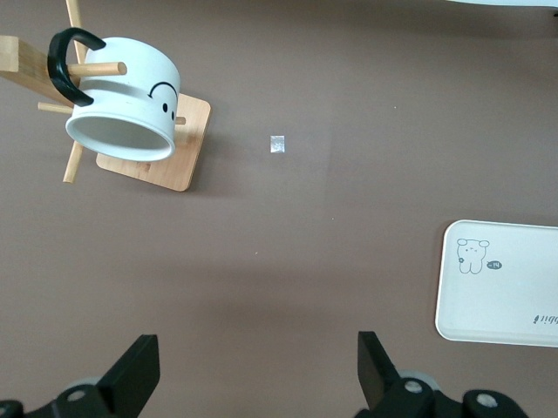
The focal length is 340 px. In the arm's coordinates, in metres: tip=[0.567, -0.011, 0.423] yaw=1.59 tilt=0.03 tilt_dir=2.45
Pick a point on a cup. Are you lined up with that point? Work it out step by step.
Cup: pixel (122, 101)
Where the gripper would land: (271, 232)
Offset right in the image ≈ -0.121 m
Offset up in the image ≈ 0.152 m
Image right, in the arm's axes = (cos(yaw), sin(yaw)) = (cos(1.59), sin(1.59)) = (-0.019, 1.000)
Image up, in the arm's axes = (-sin(yaw), cos(yaw)) = (-1.000, -0.019)
Move = offset right × image right + offset up × image up = -0.121 × (-0.019, 1.000) + 0.152 × (-1.000, -0.019) = (-0.150, -0.124) m
Target = tip + move = (0.567, -0.011) + (-0.150, -0.124) = (0.417, -0.135) m
Distance to move = √((-0.150)² + (-0.124)²) = 0.195 m
Lined up (within 0.02 m)? 0.195 ≥ 0.02, so no
